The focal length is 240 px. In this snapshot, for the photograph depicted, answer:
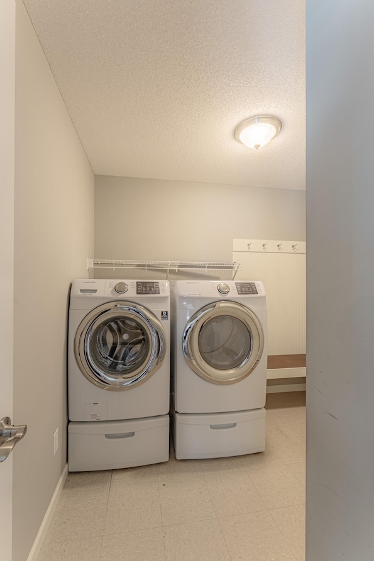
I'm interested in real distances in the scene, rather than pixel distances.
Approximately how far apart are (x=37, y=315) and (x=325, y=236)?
119cm

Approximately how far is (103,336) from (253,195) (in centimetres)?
225

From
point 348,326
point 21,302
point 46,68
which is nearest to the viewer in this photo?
point 348,326

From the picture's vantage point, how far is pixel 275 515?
131 cm

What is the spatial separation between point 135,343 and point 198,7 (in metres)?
1.75

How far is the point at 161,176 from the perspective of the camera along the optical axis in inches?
98.2

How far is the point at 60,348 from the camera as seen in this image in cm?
142

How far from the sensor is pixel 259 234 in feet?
9.20

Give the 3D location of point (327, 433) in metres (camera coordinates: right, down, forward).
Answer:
(0.35, 0.38, 0.60)

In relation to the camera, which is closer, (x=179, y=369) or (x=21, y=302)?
(x=21, y=302)

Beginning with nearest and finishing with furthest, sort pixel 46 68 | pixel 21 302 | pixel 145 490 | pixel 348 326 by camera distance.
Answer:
pixel 348 326 → pixel 21 302 → pixel 46 68 → pixel 145 490

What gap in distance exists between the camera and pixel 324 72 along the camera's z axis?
24.3 inches

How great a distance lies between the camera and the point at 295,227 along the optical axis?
2.89 metres

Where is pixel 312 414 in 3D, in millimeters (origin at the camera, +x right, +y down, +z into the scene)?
(341, 365, 652)

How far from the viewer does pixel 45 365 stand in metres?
1.20

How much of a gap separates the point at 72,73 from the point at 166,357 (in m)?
1.75

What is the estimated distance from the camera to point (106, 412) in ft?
5.09

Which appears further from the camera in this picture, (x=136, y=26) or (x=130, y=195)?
(x=130, y=195)

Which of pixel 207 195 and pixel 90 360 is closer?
pixel 90 360

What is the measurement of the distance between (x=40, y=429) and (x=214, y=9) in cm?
201

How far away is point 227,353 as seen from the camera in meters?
1.79

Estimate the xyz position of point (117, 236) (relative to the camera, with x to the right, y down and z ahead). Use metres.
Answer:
(-0.74, -0.46, 2.49)

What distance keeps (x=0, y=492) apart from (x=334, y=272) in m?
0.95
